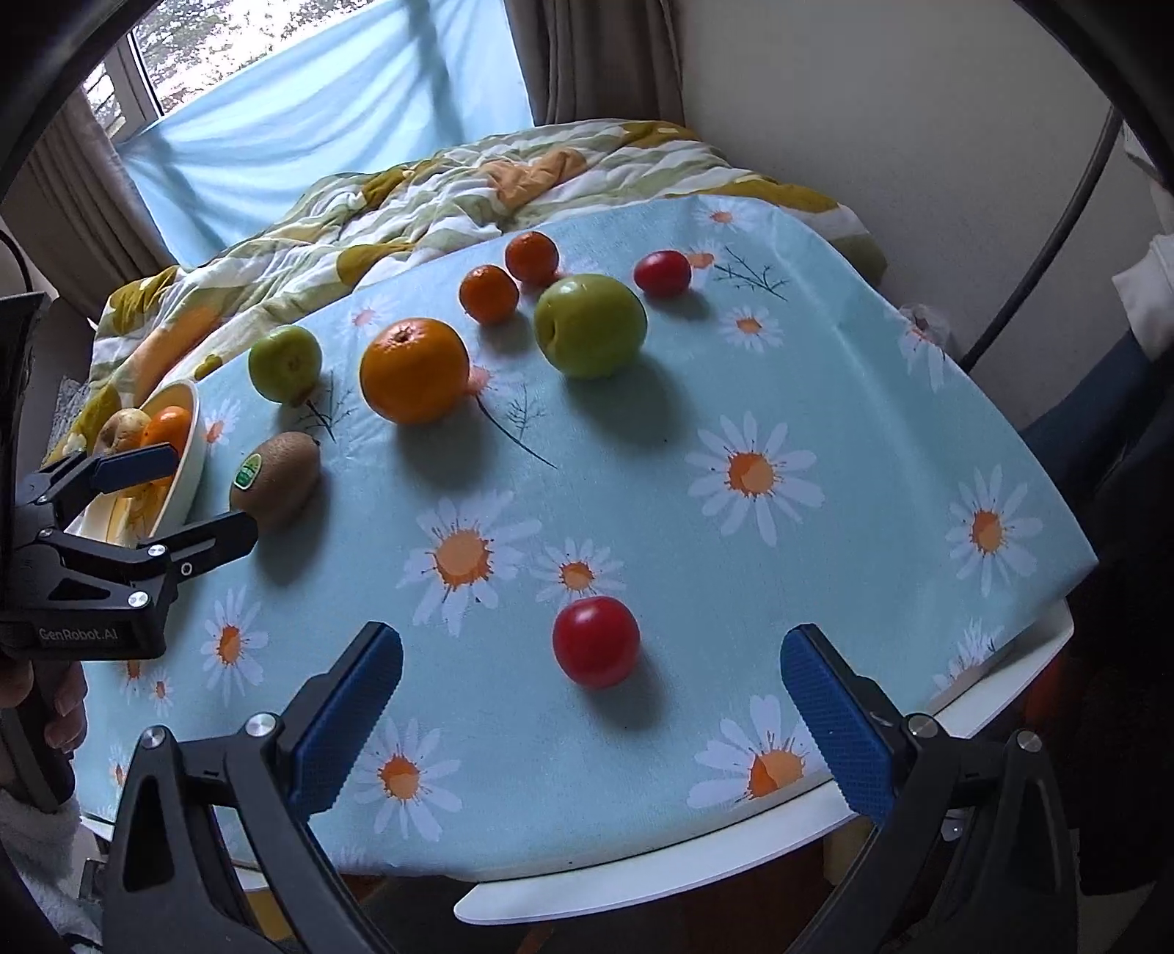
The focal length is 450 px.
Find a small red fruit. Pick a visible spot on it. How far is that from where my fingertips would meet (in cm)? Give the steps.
Where the fingertips would meet: at (591, 626), depth ≈ 12.9 cm
Small red fruit: at (595, 641), depth ≈ 14.7 cm
Ahead = object depth − fingertip depth = 14.7 − 12.9 = 1.8 cm
Right of the fingertips ≈ 0.1 cm
Down from the fingertips ≈ 1.0 cm
Total distance = √(ahead² + right² + down²) = √(1.8² + 0.1² + 1.0²) = 2.1 cm
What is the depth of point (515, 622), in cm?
17.8
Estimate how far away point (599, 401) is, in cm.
22.4
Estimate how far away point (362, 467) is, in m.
0.224
